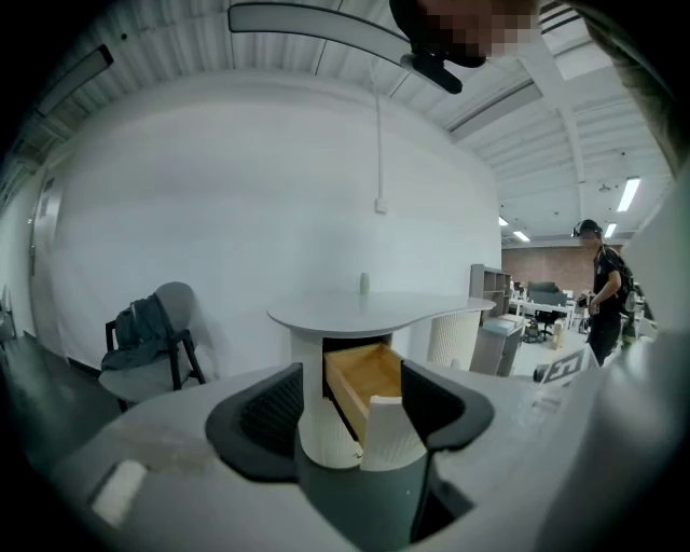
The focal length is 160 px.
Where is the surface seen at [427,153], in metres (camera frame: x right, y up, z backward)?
(0.686, 1.083, -1.121)

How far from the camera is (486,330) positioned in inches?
46.11

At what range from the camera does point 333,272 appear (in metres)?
0.909

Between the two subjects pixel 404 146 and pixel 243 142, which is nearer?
pixel 243 142

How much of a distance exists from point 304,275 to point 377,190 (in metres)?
0.715

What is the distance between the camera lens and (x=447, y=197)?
120.3 cm

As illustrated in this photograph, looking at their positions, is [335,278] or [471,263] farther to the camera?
[471,263]

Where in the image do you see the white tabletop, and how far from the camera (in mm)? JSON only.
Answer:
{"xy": [366, 314], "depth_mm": 472}

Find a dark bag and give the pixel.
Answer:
[147,333]

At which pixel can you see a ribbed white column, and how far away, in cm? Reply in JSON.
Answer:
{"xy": [452, 341], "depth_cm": 75.2}

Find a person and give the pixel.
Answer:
[602,291]

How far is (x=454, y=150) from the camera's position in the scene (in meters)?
1.254

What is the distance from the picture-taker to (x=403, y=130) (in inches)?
40.79

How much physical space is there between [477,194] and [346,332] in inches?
79.90

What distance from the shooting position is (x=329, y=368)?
16.70 inches

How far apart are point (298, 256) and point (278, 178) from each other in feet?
1.494

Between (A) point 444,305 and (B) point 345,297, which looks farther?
(B) point 345,297

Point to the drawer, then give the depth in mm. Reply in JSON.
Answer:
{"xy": [366, 371], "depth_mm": 508}

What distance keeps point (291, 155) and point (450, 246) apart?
4.380ft

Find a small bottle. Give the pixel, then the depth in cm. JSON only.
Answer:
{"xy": [366, 283], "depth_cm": 88.2}

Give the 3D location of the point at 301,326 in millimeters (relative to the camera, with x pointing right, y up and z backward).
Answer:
(-106, -108, -354)

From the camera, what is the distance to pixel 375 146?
960 mm

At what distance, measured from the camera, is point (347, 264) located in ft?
3.064
